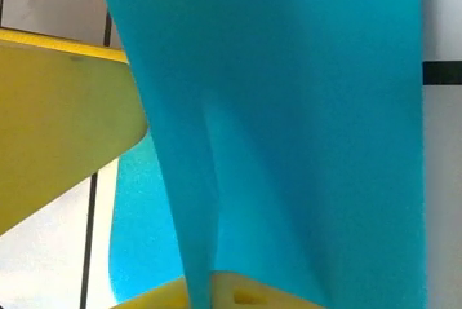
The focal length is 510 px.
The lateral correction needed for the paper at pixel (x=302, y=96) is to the right.
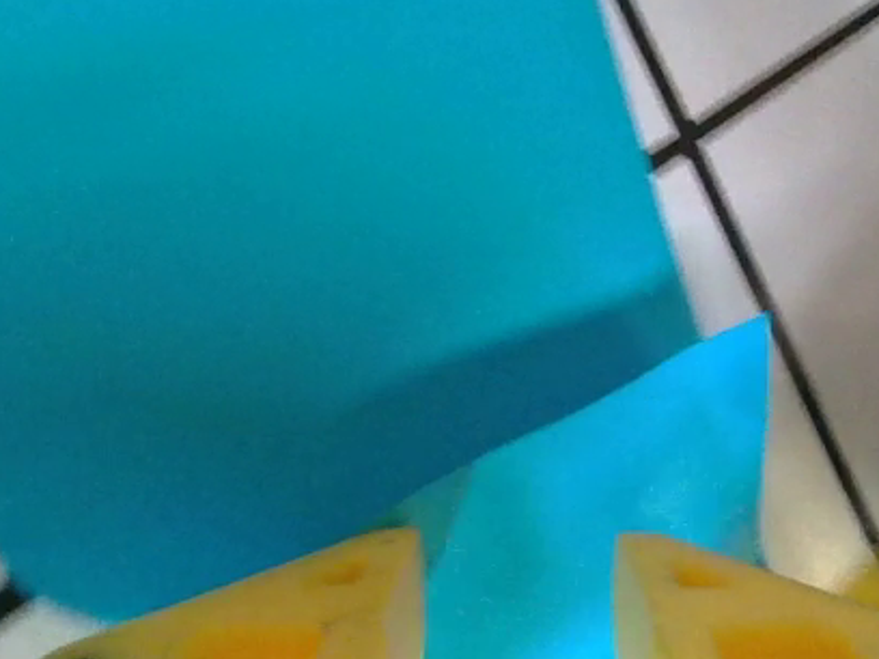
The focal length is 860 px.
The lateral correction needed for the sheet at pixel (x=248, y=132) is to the left.
